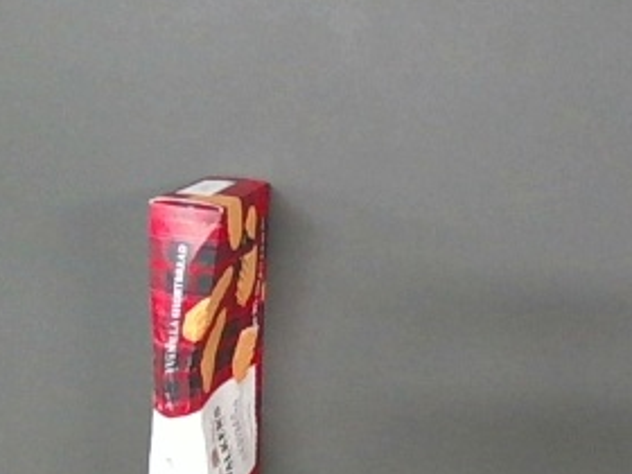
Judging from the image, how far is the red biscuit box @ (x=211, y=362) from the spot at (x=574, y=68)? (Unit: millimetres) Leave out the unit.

267

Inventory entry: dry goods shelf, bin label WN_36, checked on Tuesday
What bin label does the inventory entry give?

WN_36

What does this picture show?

A red, black and white carton of vanilla shortbread with biscuits pictured on it lies against a plain grey surface.

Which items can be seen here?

A shortbread box on a grey surface

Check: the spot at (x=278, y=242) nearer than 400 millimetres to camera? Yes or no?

No.

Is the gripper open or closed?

No gripper is visible, so its state can't be told.

